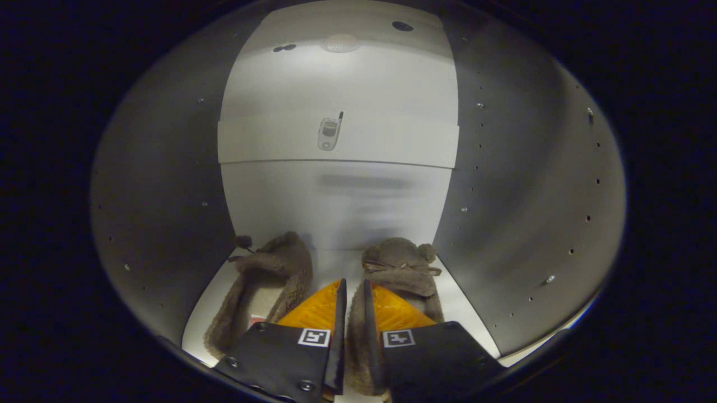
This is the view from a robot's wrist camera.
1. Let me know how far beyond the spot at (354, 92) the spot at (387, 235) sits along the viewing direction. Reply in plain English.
About 9.5 cm further away.
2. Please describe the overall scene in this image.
A wide-angle view looks into a compartment with grey side walls dotted with small holes and white panels between them. Two fuzzy brown slippers rest on the white surface near the bottom of the view, with the gripper's orange and black fingers in front of them. A small picture of a mobile phone with an antenna appears on a white panel further up.
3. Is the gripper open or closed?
Slightly open.
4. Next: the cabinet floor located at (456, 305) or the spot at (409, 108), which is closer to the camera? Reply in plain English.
The cabinet floor located at (456, 305), I think.
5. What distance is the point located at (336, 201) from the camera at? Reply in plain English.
25.6 cm or so.
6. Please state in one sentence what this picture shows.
The picture shows a gripper with orange and black fingers positioned above a pair of fuzzy brown slippers inside a grey and white compartment.
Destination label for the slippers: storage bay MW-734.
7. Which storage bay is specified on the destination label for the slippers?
The specified storage bay is MW-734.
